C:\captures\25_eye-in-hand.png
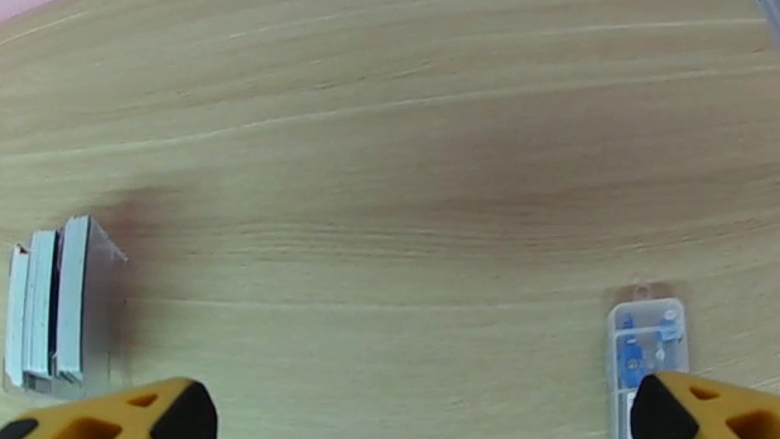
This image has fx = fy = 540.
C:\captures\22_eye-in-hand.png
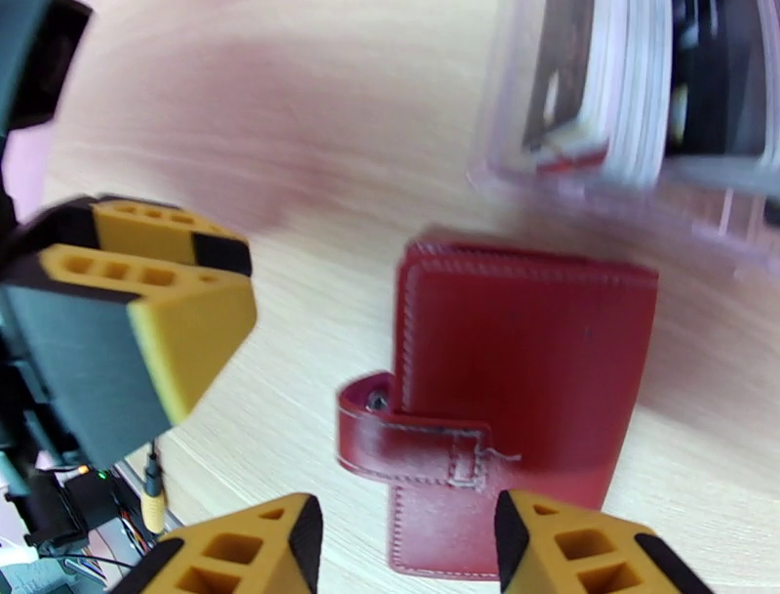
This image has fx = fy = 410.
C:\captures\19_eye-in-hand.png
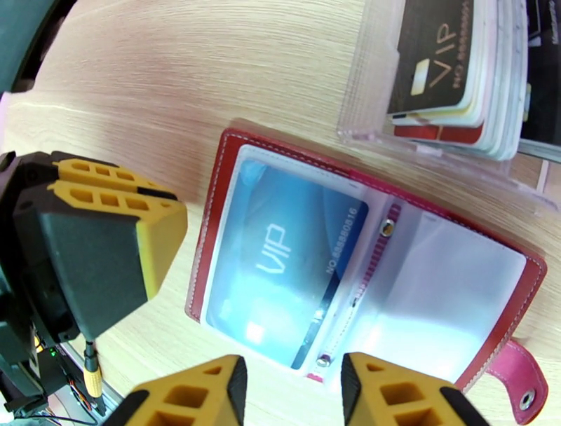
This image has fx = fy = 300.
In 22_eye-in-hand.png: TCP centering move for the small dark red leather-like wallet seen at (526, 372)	right by 3 centimetres; up by 3 centimetres
